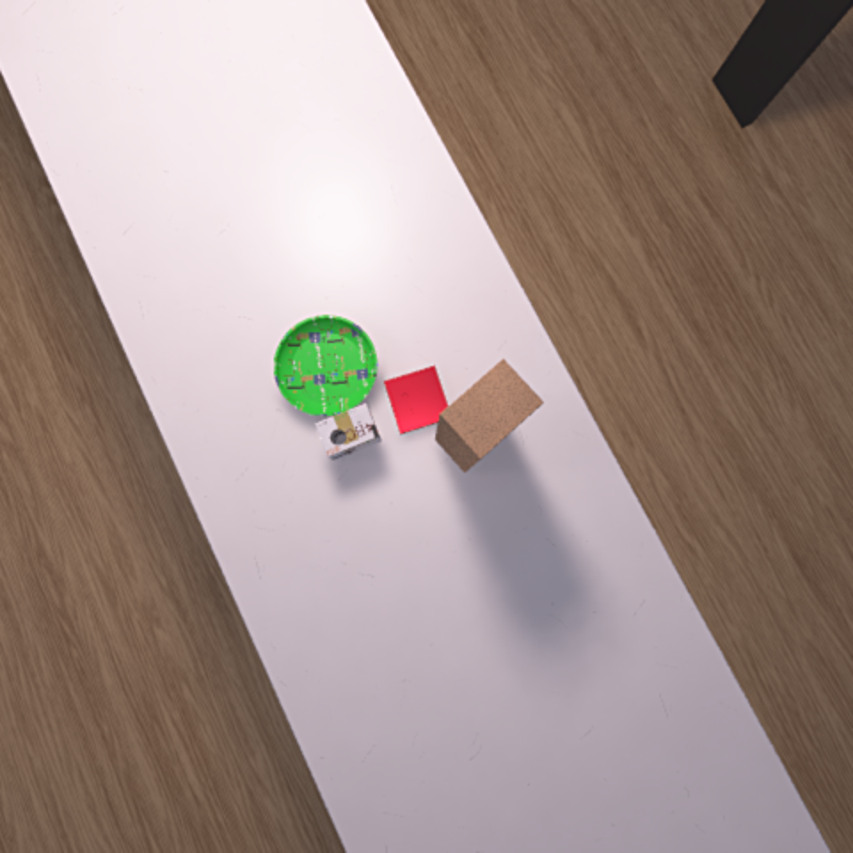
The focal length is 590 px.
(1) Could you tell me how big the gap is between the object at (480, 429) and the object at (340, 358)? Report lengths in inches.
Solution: 4.0 in
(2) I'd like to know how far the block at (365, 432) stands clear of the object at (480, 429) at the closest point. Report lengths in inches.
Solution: 2.7 in
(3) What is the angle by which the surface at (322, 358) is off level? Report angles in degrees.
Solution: 0°
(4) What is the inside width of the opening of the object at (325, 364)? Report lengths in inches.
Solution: 5.0 in
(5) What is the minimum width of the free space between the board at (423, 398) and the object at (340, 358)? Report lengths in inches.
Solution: 0.5 in
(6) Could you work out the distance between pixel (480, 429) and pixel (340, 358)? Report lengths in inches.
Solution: 11.3 in
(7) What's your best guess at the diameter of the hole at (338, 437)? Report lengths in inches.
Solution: 0.8 in
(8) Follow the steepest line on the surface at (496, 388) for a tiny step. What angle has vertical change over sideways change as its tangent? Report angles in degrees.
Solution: 0°
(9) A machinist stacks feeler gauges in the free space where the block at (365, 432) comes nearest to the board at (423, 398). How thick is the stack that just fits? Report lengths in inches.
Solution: 1.0 in
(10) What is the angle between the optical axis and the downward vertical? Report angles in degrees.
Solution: 8°
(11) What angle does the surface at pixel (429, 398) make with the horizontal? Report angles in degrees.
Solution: 0°
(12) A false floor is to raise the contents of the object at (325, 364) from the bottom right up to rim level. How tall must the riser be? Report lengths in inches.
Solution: 0.7 in
